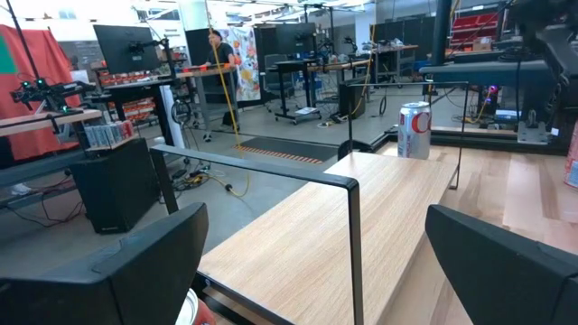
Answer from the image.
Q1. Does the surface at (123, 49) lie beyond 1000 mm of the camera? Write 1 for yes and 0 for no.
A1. 1

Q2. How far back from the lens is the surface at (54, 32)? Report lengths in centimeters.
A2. I'd estimate 345.8 cm.

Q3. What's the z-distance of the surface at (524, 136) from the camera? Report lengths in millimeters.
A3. It's roughly 633 mm from the lens.

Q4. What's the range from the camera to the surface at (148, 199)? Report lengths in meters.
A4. About 2.537 m.

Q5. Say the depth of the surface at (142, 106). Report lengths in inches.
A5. 142.0 in or so.

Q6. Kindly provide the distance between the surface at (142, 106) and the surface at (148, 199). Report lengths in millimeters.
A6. Around 1601 mm, point to point.

